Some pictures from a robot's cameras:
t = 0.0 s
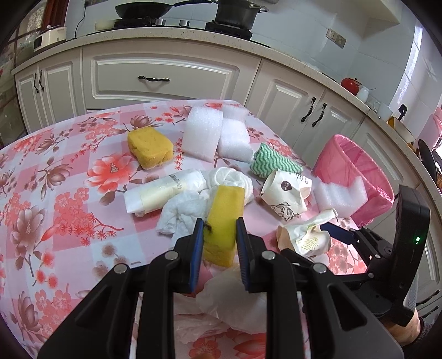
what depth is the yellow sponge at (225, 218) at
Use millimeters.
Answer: approx. 129mm
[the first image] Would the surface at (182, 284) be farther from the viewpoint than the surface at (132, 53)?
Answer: no
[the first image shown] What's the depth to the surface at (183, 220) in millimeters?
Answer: approx. 150mm
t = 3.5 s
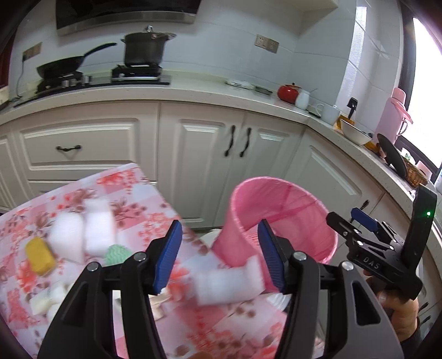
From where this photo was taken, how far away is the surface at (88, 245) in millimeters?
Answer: approx. 198mm
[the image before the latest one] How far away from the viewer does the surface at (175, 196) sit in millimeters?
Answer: approx. 167mm
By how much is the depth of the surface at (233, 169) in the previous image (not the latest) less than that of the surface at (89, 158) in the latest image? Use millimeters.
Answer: 298mm
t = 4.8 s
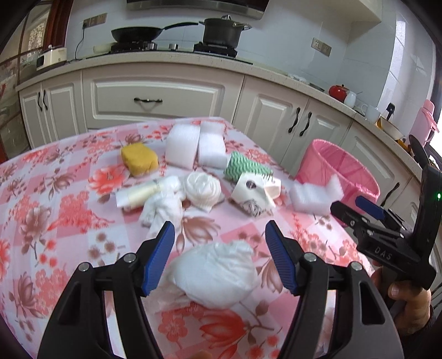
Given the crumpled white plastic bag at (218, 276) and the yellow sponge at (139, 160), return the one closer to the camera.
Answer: the crumpled white plastic bag
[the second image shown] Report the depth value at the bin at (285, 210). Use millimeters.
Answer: approx. 421mm
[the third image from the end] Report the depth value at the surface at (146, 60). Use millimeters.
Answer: approx. 464mm
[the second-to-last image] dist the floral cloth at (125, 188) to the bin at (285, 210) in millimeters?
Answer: approx. 404mm
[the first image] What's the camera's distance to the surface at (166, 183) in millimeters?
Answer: approx. 176mm
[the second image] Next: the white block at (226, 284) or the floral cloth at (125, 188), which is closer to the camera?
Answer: the white block
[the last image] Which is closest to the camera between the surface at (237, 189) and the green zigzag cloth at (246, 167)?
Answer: the surface at (237, 189)
